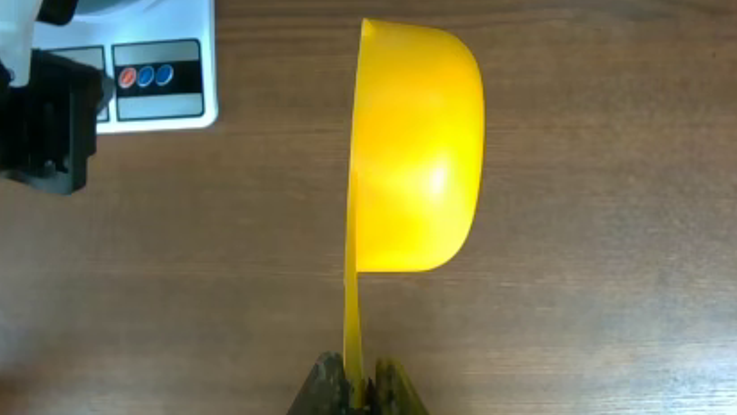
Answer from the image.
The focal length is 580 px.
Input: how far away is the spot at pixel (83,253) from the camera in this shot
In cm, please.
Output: About 44.3 centimeters.
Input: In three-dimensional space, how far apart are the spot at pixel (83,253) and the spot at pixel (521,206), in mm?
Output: About 327 millimeters.
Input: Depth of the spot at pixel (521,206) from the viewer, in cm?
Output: About 40.1 centimeters.
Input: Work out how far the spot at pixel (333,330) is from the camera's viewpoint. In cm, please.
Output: About 41.8 centimeters.
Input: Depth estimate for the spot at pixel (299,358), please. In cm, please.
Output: About 42.2 centimeters.
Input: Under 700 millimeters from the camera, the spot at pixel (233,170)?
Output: Yes.
